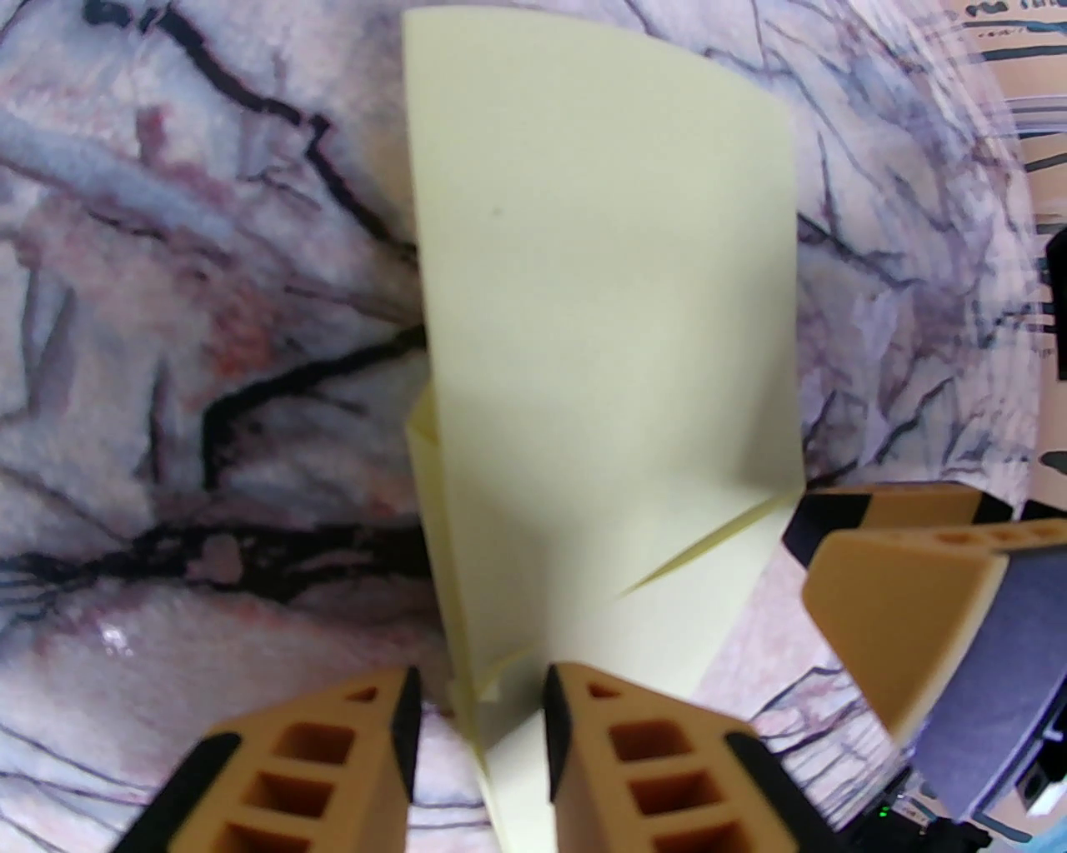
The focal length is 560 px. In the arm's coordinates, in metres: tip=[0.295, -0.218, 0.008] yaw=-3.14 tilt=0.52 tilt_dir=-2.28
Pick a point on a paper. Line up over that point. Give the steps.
Paper: pixel (605, 202)
Going straight down, the gripper lands at: (453, 666)
Gap right in the picture: about 0.025 m
Gap up in the picture: about 0.081 m
Picture right, in the arm's axes = (cos(yaw), sin(yaw)) = (cos(-3.14), sin(-3.14)) = (-1.000, -0.002)
Picture up, in the arm's axes = (-sin(yaw), cos(yaw)) = (0.002, -1.000)
Move = gap right * picture right + gap up * picture up = 0.025 * (-1.000, -0.002) + 0.081 * (0.002, -1.000) = (-0.025, -0.081) m
Goal = tip + move = (0.295, -0.218) + (-0.025, -0.081) = (0.270, -0.299) m
Distance to move = sqrt((-0.025)^2 + (-0.081)^2) = 0.085 m
Lined up before moving (within 0.02 m)? 0.085 >= 0.02, so no
